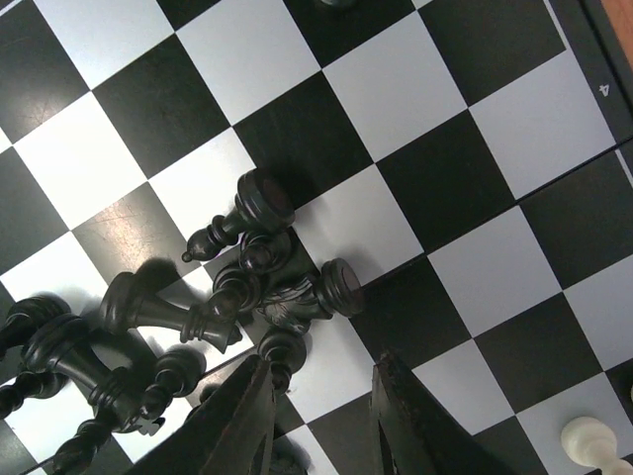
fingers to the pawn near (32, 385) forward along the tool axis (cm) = 1.7
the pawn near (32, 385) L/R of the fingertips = left
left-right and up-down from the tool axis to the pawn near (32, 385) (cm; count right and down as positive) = (-9.3, 2.4)
